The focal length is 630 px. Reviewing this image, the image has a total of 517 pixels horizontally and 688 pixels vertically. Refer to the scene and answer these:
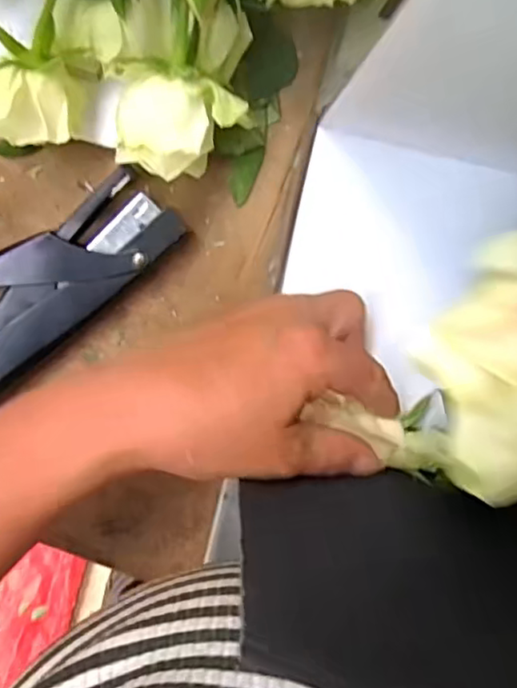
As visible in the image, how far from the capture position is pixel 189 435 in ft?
0.726

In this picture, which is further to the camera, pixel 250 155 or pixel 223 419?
pixel 250 155

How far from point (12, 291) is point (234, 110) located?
14.6 cm

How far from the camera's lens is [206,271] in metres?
0.344

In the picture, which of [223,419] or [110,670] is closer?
[110,670]

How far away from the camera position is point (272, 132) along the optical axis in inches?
13.19

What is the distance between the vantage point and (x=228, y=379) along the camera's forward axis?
0.226 m

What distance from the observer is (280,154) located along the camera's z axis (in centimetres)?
33.5

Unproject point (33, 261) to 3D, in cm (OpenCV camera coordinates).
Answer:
(-11.7, -4.3, 32.0)

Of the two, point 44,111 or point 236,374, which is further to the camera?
point 44,111

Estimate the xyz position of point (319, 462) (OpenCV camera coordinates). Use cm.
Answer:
(2.5, 4.8, 25.9)

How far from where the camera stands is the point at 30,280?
321 millimetres

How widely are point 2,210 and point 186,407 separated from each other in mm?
184

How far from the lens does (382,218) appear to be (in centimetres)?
33.7

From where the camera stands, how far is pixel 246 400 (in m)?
0.227

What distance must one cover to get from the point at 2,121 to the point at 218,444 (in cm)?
17.9

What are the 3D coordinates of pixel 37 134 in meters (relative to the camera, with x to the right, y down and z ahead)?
(-0.103, -0.098, 0.285)

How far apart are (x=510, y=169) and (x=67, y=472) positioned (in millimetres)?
261

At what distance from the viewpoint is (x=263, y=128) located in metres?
0.334

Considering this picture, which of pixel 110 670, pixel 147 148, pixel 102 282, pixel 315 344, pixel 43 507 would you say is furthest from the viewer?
pixel 102 282

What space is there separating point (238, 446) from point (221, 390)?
2.1 centimetres

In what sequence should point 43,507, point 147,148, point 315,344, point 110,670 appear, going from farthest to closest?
point 147,148
point 315,344
point 43,507
point 110,670

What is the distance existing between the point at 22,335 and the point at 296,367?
162 millimetres
